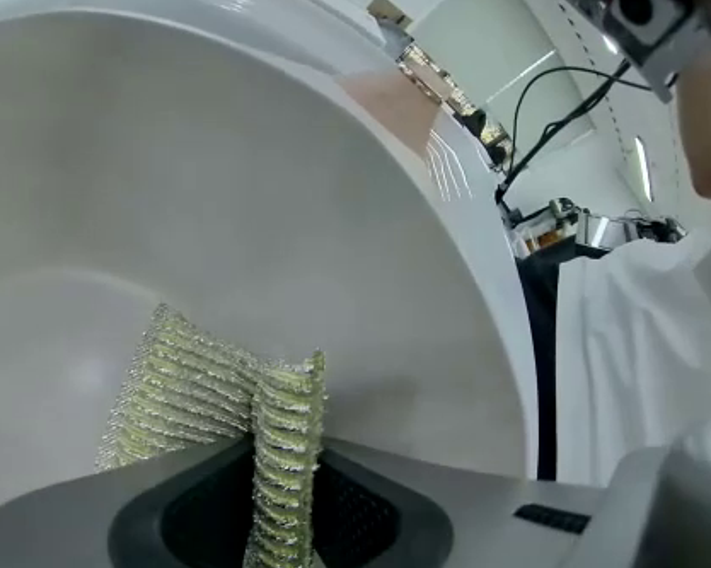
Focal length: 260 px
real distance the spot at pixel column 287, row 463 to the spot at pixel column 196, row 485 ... 1.3 inches.
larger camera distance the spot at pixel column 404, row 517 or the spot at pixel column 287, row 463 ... The spot at pixel column 287, row 463.
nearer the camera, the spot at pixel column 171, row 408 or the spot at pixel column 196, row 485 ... The spot at pixel column 196, row 485.
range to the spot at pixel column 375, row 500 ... 2.4 inches.
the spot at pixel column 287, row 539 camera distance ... 2.6 inches.
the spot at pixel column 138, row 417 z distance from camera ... 2.8 inches.
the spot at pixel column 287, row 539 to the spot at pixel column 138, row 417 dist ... 3.0 inches.
